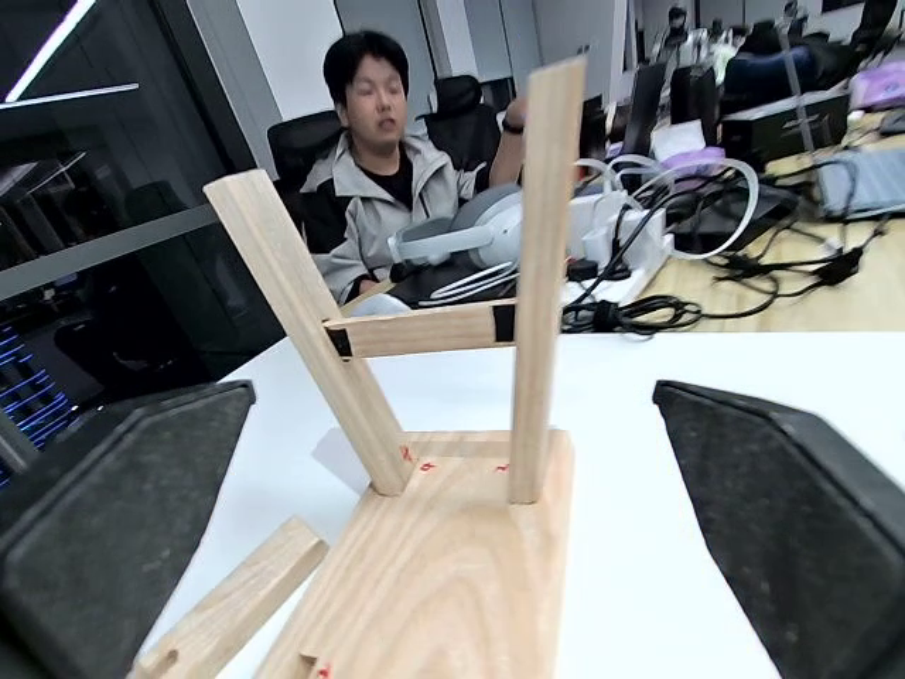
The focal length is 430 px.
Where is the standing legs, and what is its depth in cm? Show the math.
Position in the image: (536, 283)
Opposite edges: (518, 502), (558, 62)
Span in pixels = sqrt((558 - 518)^2 + (502 - 62)^2) = 442 px
Real span ≈ 21.4 cm
Distance from the camera = focal length * real span / span in pixels = 430 * 21.4 / 442 = 20.8 cm
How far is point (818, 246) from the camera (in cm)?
51.1
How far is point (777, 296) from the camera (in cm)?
44.0
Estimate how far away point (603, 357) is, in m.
0.413
